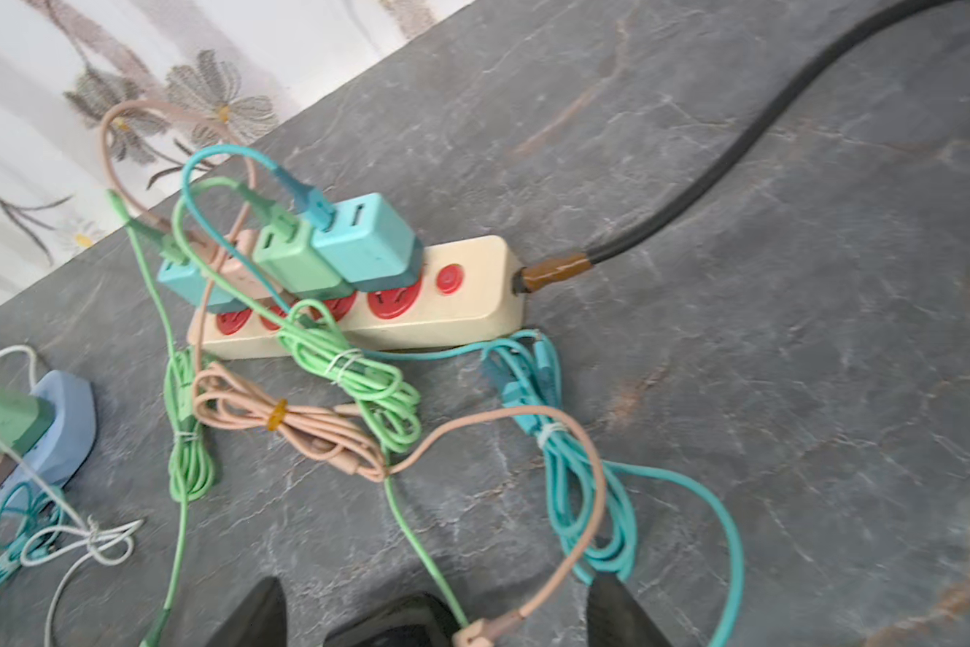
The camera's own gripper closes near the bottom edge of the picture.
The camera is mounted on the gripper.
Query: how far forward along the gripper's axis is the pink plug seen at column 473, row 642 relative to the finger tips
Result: 59 mm.
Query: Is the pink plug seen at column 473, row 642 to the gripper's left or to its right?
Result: Right.
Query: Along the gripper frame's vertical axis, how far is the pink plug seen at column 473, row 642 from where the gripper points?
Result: Down by 101 mm.
